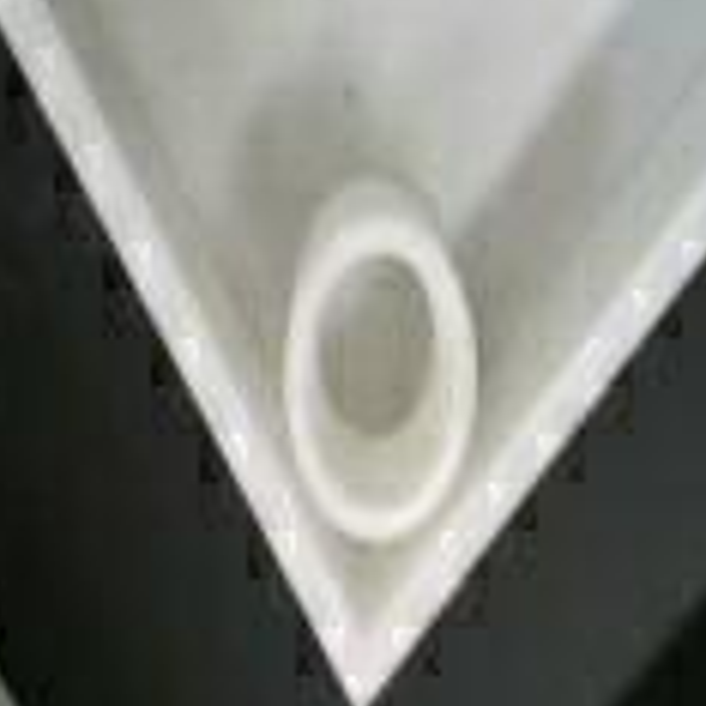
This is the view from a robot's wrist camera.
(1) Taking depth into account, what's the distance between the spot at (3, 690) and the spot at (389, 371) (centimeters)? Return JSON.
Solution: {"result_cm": 8.8}
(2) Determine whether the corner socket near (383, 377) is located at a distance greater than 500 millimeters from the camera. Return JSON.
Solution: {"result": false}
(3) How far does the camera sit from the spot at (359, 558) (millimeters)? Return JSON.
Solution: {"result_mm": 185}
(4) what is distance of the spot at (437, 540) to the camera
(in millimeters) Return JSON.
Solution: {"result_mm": 177}
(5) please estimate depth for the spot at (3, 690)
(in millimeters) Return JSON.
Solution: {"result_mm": 196}
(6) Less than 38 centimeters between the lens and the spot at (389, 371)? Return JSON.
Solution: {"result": true}
